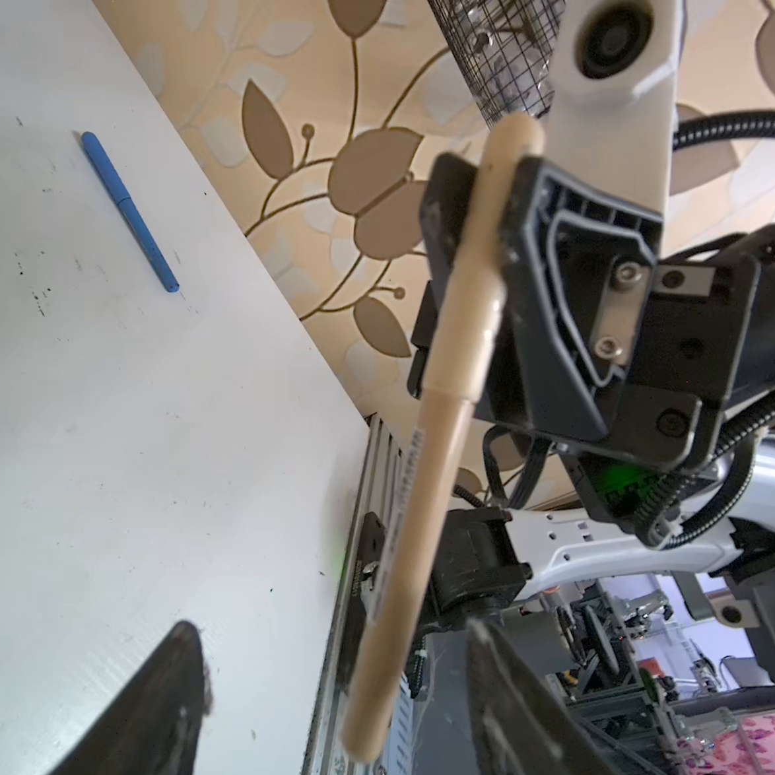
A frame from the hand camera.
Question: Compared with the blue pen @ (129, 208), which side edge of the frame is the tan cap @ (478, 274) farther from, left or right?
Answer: Left

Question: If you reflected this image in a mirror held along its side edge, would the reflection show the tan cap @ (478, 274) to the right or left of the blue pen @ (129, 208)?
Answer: Left

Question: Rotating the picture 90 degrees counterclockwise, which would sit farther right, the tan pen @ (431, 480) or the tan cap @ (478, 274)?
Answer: The tan pen

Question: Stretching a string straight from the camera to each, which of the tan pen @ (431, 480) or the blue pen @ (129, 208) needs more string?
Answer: The blue pen

